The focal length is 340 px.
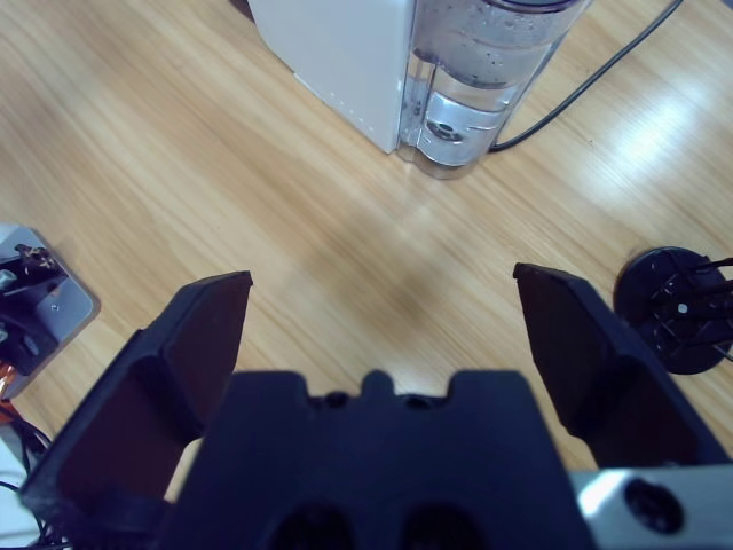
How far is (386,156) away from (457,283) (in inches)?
5.32

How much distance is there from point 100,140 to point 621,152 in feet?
1.614

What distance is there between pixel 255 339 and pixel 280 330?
21mm

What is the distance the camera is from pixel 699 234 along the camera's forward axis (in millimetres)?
309

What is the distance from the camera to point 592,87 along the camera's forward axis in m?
0.333

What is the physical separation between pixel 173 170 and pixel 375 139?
7.31 inches

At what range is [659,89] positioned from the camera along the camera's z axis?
1.099 ft

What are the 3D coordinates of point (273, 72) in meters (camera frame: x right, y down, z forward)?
(-0.100, -0.213, 0.329)

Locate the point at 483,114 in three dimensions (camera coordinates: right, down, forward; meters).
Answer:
(0.073, -0.119, 0.228)

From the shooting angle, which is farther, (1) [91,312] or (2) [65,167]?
(2) [65,167]

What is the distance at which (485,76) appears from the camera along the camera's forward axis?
0.634ft

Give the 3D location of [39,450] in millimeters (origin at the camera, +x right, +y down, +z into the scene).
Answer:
(-272, 129, 265)

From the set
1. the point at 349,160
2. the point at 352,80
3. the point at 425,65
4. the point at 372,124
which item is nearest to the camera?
the point at 425,65

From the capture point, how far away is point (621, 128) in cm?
32.6

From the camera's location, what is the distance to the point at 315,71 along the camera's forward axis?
0.294m

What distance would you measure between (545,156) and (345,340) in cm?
25.3

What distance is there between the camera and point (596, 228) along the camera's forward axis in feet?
1.010

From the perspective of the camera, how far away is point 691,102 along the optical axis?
1.093 feet

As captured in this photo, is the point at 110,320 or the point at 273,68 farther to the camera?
the point at 273,68

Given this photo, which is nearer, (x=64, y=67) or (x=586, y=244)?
(x=586, y=244)

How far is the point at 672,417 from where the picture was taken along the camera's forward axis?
61mm

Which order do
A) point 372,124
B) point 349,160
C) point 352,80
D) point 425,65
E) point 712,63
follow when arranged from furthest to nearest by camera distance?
point 712,63, point 349,160, point 372,124, point 352,80, point 425,65

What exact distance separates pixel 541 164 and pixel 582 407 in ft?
0.977
